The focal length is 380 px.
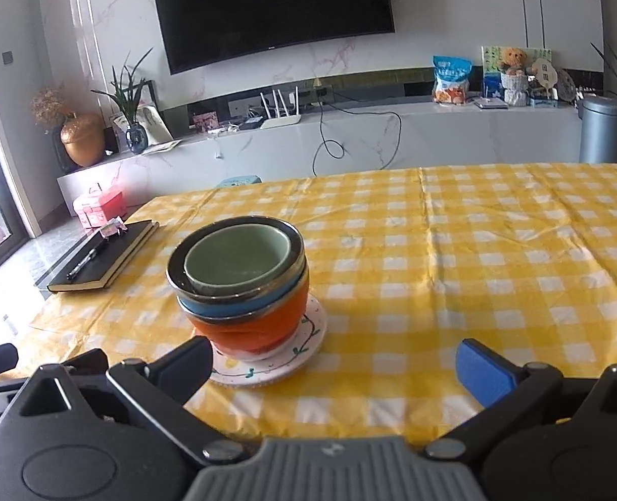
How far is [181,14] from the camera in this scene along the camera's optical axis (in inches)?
61.46

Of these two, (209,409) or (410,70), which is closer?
(209,409)

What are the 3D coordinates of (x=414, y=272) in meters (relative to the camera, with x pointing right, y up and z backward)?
(0.122, -0.026, -0.427)

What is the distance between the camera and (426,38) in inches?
59.84

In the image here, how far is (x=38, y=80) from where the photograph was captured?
1.871 metres

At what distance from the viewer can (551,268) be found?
37.6cm

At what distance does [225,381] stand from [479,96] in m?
1.794

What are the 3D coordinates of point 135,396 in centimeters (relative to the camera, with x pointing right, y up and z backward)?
(-3.9, -3.2, -7.3)

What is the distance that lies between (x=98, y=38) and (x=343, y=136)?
1619 millimetres

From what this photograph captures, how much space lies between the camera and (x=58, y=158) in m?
2.026

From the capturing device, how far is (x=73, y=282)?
20.41 inches

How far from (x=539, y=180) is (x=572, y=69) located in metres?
1.458

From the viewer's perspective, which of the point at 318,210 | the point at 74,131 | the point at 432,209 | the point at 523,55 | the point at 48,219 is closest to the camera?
the point at 432,209

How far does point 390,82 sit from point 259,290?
5.571 feet

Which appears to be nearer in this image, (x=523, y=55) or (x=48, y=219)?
(x=523, y=55)

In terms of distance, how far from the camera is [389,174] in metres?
0.698

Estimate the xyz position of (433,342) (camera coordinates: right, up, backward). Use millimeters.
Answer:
(115, -85, -330)

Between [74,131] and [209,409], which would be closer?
[209,409]

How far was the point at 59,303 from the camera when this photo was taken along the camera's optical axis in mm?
512

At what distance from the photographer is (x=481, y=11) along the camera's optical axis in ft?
4.535

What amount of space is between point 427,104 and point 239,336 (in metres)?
1.639

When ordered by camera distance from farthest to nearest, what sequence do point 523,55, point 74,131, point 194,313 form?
point 74,131
point 523,55
point 194,313

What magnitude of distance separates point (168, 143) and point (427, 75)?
54.55 inches
